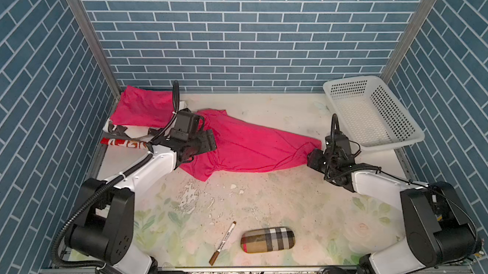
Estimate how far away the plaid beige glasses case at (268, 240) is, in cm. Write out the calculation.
Endpoints: (240, 242), (295, 237)
True size ≈ 16.5 cm
Size in the image = √((295 − 240)² + (242 − 237)²) = 55 px
Focal length ≈ 270 px
Depth = focal length × true size ÷ size in the image = 270 × 16.5 ÷ 55 = 81.0 cm
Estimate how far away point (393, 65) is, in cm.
114.4
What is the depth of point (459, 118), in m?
0.817
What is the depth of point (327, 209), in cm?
89.9
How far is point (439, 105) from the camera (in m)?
0.893
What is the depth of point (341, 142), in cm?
73.6
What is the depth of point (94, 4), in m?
0.947
